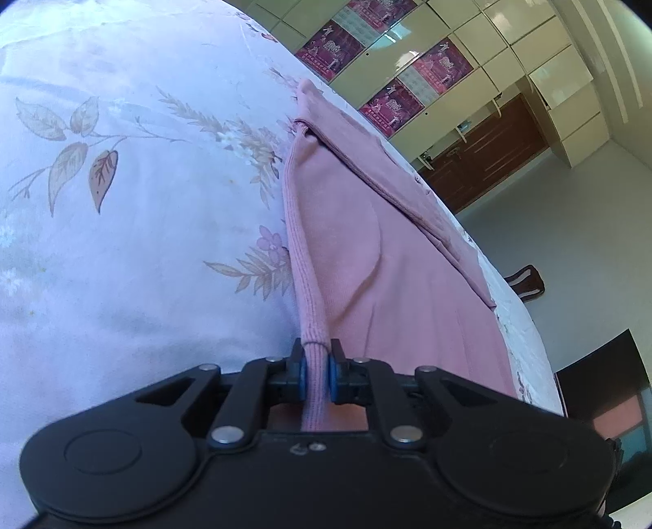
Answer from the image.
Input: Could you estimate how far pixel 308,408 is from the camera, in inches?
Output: Pixel 308,408 sits about 4 inches away.
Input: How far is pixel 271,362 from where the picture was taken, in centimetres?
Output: Its depth is about 10 centimetres.
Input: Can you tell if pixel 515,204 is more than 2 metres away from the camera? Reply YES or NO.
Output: YES.
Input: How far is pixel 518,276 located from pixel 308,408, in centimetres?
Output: My estimate is 304 centimetres.
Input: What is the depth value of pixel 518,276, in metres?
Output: Depth: 2.46 metres.
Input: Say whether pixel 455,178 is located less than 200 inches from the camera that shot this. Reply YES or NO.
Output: YES.
